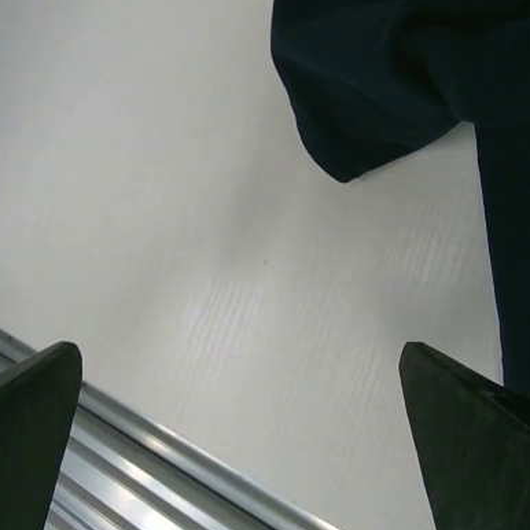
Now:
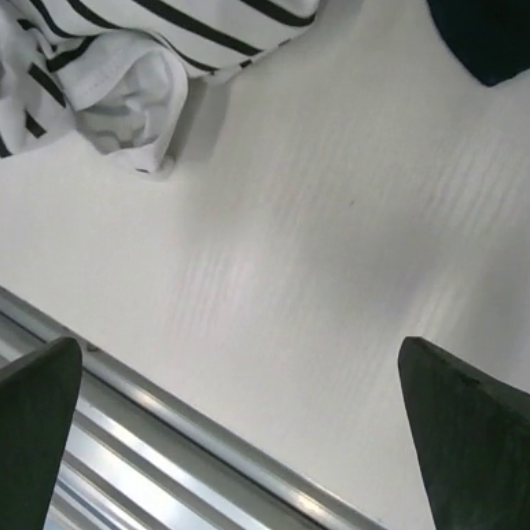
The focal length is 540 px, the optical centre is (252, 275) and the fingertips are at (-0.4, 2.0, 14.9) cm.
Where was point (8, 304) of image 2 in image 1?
[15, 350]
